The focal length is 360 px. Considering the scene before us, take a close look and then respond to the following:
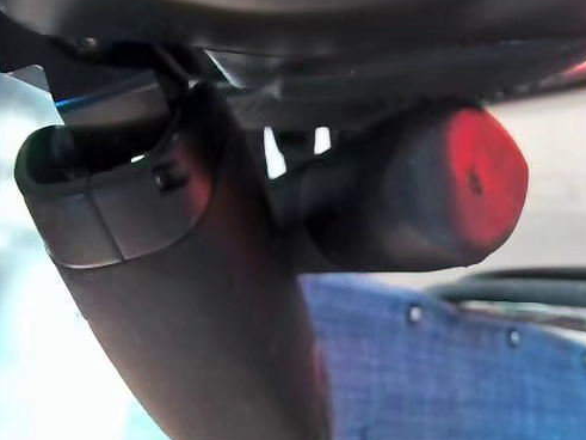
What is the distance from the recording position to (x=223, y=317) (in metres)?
0.068

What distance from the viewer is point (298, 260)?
81 mm

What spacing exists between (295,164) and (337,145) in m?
0.016

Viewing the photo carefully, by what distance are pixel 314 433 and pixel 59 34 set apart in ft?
0.309

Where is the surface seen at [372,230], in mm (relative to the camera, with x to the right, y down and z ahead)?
(16, 2, 73)

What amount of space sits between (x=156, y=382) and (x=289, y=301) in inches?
1.29

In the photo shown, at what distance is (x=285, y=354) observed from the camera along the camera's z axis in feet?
0.255

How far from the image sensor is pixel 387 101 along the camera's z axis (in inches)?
2.73

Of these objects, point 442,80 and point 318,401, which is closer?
point 442,80

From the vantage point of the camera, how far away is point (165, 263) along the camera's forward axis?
0.061m

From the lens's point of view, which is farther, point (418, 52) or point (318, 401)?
point (318, 401)

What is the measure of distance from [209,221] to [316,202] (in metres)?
0.028

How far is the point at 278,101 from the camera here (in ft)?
0.235

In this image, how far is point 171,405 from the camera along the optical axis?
8.0 cm

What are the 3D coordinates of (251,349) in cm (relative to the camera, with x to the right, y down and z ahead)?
(-0.9, 2.6, 7.3)

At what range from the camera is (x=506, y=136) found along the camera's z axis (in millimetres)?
72

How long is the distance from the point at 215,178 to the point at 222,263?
0.015 meters

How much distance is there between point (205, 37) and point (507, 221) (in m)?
0.063

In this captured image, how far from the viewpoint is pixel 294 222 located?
0.081m

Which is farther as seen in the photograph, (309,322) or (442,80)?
(309,322)

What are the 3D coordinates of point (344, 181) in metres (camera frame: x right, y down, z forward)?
(0.011, -0.008, 0.077)
